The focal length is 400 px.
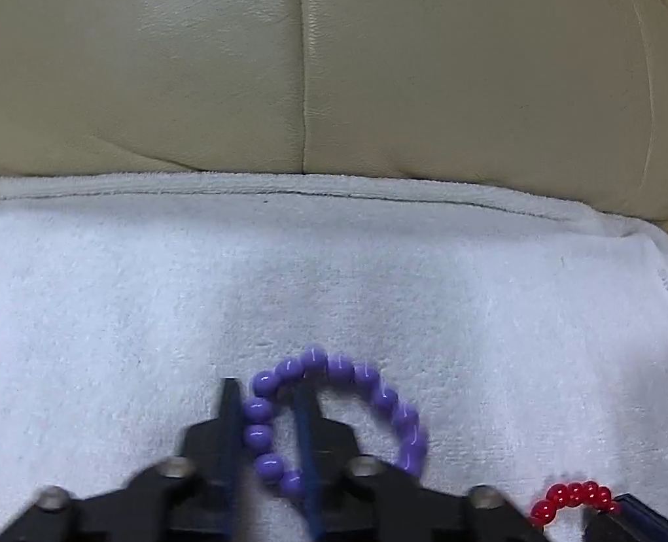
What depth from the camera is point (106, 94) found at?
15.9 cm

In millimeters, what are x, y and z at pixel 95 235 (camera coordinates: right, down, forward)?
(-104, -17, 155)

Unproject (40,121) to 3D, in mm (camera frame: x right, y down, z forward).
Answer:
(-150, -83, 160)

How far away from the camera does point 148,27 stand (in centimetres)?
14.9

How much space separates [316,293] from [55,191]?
0.144 meters

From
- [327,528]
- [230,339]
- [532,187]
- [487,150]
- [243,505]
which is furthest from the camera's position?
[532,187]

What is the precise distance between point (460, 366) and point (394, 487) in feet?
0.261

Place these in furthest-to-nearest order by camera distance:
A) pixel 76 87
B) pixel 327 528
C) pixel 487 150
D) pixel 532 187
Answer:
pixel 532 187 → pixel 487 150 → pixel 76 87 → pixel 327 528

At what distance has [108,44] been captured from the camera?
0.490 feet

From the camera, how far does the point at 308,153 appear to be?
0.188 meters

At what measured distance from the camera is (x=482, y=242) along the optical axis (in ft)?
0.643

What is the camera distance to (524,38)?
0.181 metres

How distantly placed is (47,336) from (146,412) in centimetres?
5.2

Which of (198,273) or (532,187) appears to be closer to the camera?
(198,273)

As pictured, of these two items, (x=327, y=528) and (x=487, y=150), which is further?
(x=487, y=150)

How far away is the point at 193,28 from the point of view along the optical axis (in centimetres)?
15.2

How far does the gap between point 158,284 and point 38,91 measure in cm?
13.3

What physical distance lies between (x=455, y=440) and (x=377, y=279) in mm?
72

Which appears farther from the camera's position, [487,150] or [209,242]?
[487,150]

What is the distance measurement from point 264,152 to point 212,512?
0.158 m

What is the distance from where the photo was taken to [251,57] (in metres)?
0.160

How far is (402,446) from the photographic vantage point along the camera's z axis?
11.7 cm

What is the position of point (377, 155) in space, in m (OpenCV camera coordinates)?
(0.023, -0.057, 0.196)
